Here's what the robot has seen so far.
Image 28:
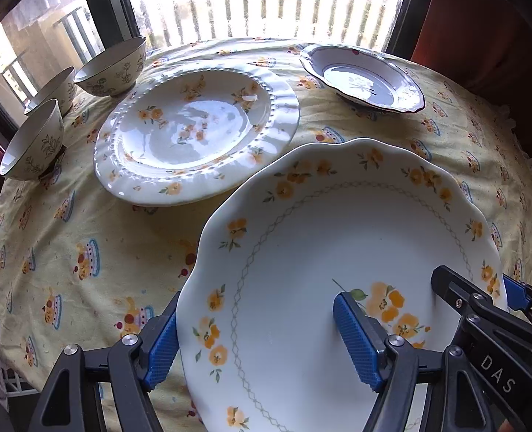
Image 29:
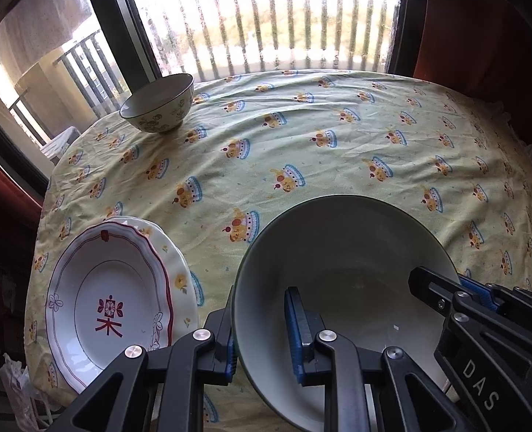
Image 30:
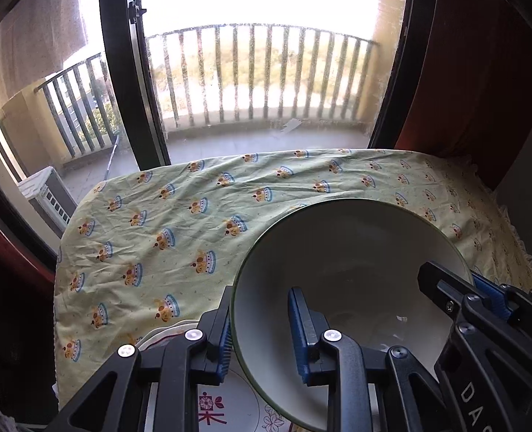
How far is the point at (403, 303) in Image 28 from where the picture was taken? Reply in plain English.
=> 0.121 meters.
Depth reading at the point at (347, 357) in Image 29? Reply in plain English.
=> It's roughly 0.060 meters from the lens.
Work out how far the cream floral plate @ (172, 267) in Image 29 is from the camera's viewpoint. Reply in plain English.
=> Maybe 0.167 meters.
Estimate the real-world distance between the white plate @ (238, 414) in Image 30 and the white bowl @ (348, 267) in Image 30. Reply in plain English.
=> Just about 0.197 meters.
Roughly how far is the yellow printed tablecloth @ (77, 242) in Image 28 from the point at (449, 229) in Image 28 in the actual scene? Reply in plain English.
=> Close to 0.325 meters.
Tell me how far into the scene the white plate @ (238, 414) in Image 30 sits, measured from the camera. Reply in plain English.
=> Approximately 0.167 meters.
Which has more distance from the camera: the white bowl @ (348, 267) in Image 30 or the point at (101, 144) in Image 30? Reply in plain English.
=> My answer is the point at (101, 144) in Image 30.
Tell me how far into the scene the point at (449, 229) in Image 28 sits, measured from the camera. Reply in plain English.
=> Its depth is about 0.126 meters.
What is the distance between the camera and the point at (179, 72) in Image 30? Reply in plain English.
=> The depth is 0.470 meters.
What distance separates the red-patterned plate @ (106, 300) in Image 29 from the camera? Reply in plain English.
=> The camera is 0.171 meters from the red-patterned plate @ (106, 300) in Image 29.
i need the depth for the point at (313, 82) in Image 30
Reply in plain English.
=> Approximately 0.571 meters.
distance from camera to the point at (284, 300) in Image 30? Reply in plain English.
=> 0.111 meters.
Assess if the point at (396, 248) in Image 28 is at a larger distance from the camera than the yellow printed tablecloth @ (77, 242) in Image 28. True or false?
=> False.
